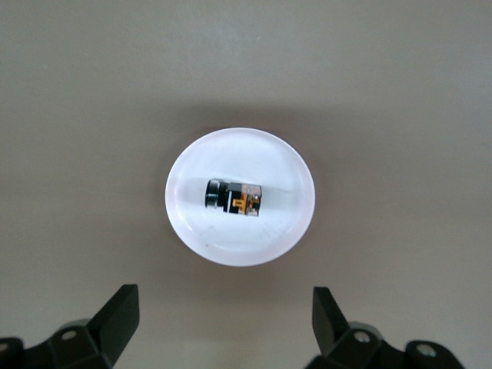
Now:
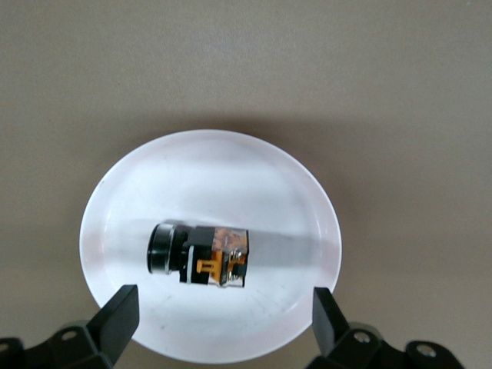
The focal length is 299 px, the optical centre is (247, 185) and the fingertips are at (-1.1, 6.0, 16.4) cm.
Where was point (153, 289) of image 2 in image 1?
[202, 221]
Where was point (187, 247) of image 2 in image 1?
[228, 191]
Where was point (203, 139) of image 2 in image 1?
[236, 132]
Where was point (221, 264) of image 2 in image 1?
[246, 202]
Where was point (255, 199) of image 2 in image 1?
[265, 168]
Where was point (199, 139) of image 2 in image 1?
[234, 132]
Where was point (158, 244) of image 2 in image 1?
[211, 191]
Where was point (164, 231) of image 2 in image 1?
[214, 184]
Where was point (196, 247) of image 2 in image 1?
[232, 192]
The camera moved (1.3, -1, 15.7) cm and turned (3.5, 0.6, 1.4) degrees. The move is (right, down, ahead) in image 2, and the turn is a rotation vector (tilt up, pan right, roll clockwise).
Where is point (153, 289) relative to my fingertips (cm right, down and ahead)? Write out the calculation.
Match in image 1: (202, 221)
Lens distortion: small
With the camera's turn undone = (202, 221) rotated by (-3.5, -0.6, -1.4) degrees = (199, 241)
Shift in y = 241 - 289 = -48 px
Pixels from centre = 241 - 185 = 56 px
Depth = (focal length * move down - pixels from centre * move ahead) / shift = (299 * (-1) - 56 * 15.7) / (-48) = (-299 - 879.2) / (-48) = -1178.2 / (-48) = 24.5 cm
Right of the camera: about -7.9 cm
Down from the camera: about 8.6 cm
From the fingertips = (right, down, depth) - fingertips = (-7.9, 8.6, 24.5) - (-1.1, 6.0, 16.4) = (-6.8, 2.6, 8.1) cm
Between the fingers? no
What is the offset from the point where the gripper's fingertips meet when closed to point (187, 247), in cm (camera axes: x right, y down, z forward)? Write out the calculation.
Match in image 1: (228, 191)
Lens distortion: small
With the camera's turn undone = (228, 191) rotated by (-3.5, -0.6, -1.4) degrees = (225, 210)
Shift in x = 225 - 187 = 38 px
Pixels from centre = 225 - 247 = -22 px
Depth = (focal length * move right - pixels from centre * move ahead) / shift = (299 * 1.3 - (-22) * 15.7) / 38 = (388.7 - (-345.4)) / 38 = 734.1 / 38 = 19.3 cm
Right of the camera = (x - centre x) * depth / focal length = (187 - 247) * 19.3 / 299 = -3.9 cm
Down from the camera = (y - centre y) * depth / focal length = (247 - 185) * 19.3 / 299 = 4.0 cm
From the fingertips = (right, down, depth) - fingertips = (-3.9, 4.0, 19.3) - (-1.1, 6.0, 16.4) = (-2.8, -2.0, 2.9) cm
Between the fingers? no
